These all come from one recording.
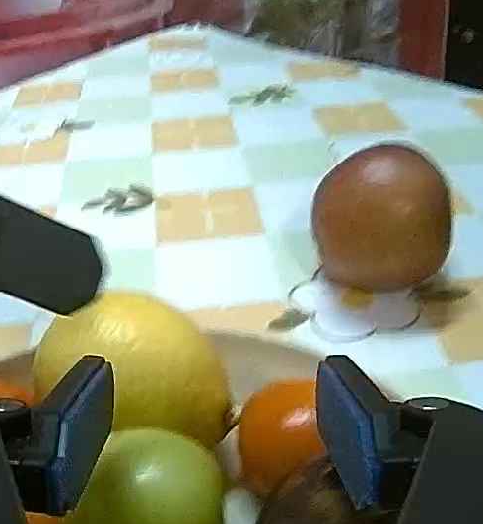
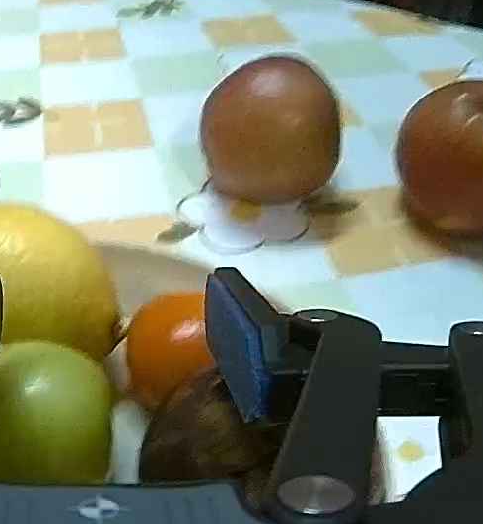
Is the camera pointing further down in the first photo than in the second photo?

no

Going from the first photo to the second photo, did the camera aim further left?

no

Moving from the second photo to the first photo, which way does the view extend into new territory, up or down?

up

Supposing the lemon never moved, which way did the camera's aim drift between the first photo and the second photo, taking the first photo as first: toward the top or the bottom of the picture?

the bottom

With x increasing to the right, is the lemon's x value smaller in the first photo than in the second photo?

no

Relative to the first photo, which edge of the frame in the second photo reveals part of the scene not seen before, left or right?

right

